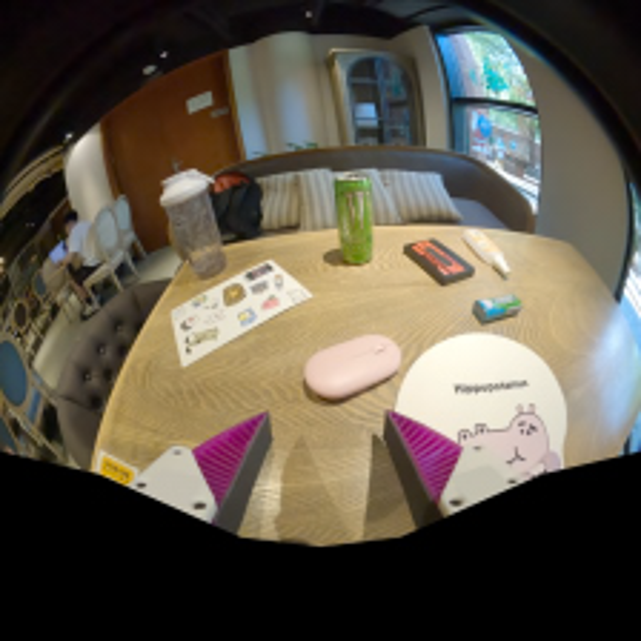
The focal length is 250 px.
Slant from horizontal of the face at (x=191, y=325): 1 deg
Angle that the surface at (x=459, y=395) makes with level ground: 1 deg
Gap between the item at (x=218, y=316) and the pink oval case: 4.5in
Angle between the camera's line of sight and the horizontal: 44 deg
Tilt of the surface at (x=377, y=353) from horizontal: 5 deg
